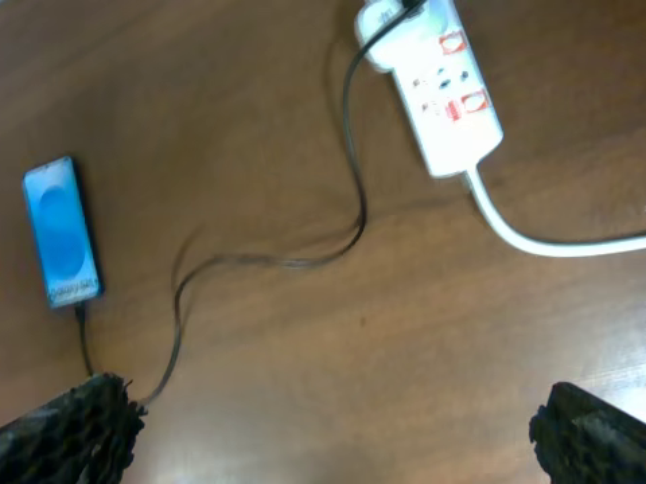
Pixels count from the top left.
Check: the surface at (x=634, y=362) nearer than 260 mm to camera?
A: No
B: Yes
A
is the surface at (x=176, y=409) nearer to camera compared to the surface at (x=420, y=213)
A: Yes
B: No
B
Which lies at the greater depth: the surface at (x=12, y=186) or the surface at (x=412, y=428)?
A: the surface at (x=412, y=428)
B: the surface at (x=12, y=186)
B
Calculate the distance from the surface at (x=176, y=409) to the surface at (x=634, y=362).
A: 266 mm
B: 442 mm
B
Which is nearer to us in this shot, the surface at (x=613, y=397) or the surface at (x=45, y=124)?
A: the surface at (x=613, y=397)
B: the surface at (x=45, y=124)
A
